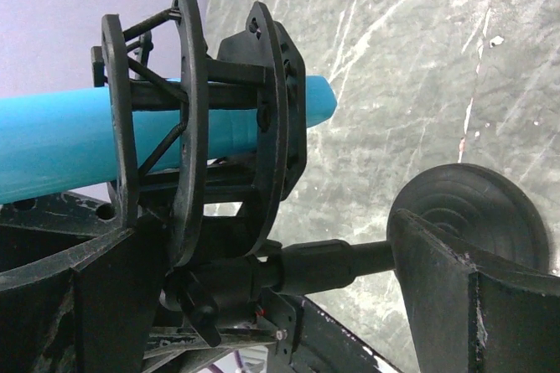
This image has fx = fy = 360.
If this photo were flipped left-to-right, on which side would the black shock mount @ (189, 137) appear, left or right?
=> right
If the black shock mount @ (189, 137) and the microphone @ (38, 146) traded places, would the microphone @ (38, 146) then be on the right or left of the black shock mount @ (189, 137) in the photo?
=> right
